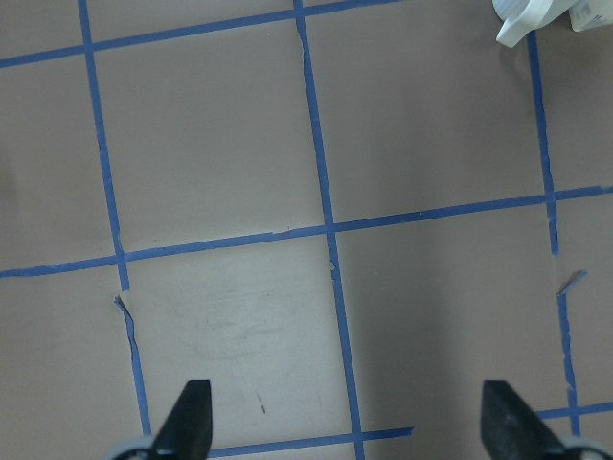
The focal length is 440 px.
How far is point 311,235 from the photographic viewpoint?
0.496 metres

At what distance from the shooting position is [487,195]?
1.591ft

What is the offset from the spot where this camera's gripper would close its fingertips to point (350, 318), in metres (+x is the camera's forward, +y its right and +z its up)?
(0.338, 0.034, -0.040)

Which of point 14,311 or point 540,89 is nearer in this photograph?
point 540,89

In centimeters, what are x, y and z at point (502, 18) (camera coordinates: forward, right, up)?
(47.1, 20.6, 22.7)

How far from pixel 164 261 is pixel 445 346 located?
0.331 meters

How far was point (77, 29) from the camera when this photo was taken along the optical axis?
497 mm

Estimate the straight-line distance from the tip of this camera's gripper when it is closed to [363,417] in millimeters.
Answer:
378

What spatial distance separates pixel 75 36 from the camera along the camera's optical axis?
1.633 feet

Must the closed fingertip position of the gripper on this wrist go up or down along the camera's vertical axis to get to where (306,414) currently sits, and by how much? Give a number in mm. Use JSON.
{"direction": "down", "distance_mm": 150}

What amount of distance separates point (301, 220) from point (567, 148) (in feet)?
0.980

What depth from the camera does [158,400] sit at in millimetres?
513

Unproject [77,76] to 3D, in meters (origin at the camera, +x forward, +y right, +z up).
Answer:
(0.500, -0.261, 0.175)

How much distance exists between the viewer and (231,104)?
0.493 m

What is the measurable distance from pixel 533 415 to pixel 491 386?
0.018 m

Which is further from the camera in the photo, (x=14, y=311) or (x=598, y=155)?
(x=14, y=311)

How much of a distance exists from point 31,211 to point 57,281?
0.086m

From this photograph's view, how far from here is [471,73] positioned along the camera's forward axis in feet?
1.574

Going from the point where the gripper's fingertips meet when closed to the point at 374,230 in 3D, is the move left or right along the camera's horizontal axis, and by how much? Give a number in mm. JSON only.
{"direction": "right", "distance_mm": 61}

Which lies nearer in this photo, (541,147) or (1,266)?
(541,147)

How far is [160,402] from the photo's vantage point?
1.684ft

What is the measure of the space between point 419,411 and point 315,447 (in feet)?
0.408

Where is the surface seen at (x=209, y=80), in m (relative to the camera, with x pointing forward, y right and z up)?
(0.493, -0.111, 0.169)

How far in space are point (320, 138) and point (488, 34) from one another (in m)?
0.212

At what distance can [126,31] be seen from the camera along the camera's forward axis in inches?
19.49
